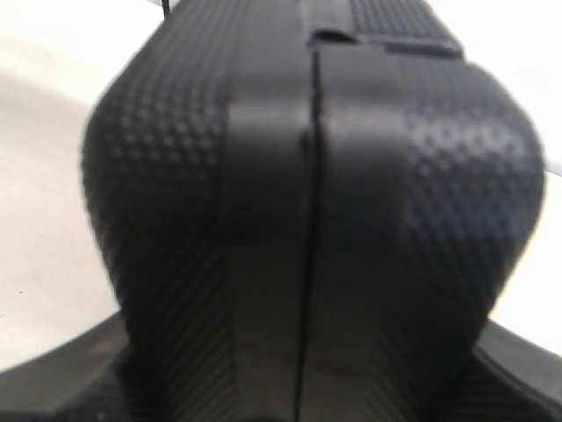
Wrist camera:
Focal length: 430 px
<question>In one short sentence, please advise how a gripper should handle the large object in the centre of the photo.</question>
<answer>Grip it gently but firmly from opposite sides, and lift it slowly in case it shifts or flexes.</answer>
<question>Determine whether the case located at (176,176) is located at a distance greater than 85 mm from the camera. Reply YES or NO.</question>
<answer>NO</answer>
<question>pixel (443,297) or pixel (47,323) nearer to camera</question>
<answer>Pixel (443,297) is the nearer one.</answer>
<question>Which is closer: pixel (372,377), pixel (74,53)?</question>
<answer>I'd say pixel (372,377).</answer>
<question>how far away is pixel (419,313) from the camera in this shot
Roughly is fine.</question>
<answer>Close to 62 mm.</answer>
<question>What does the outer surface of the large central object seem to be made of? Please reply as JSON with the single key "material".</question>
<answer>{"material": "textured plastic or a similar synthetic material"}</answer>
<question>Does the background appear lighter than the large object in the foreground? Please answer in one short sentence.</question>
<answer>Yes, the background is considerably lighter than the object.</answer>
